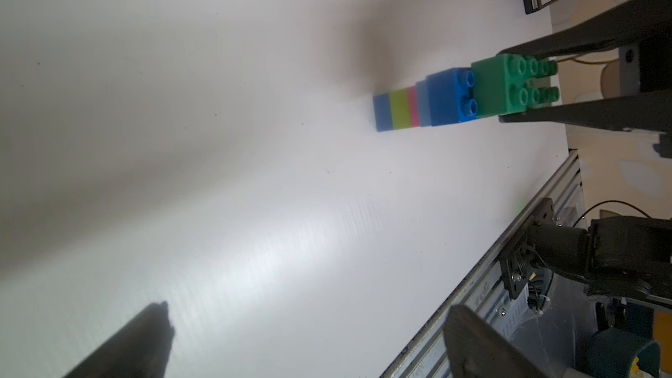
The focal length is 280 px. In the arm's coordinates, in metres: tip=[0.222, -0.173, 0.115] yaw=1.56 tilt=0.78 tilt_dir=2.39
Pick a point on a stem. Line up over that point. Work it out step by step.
Stem: pixel (394, 111)
Spot straight below the gripper: (217, 253)
Gap right in the image ≈ 0.142 m
Gap up in the image ≈ 0.100 m
Image right, in the arm's axes = (cos(yaw), sin(yaw)) = (cos(1.56), sin(1.56)) = (0.011, 1.000)
Image up, in the arm's axes = (-sin(yaw), cos(yaw)) = (-1.000, 0.011)
Move = gap right × image right + gap up × image up = 0.142 × (0.011, 1.000) + 0.100 × (-1.000, 0.011) = (-0.098, 0.143) m
Goal = tip + move = (0.222, -0.173) + (-0.098, 0.143) = (0.124, -0.030) m
Length of the move = √((-0.098)² + 0.143²) = 0.173 m
Already lined up (within 0.02 m)? 0.173 ≥ 0.02, so no
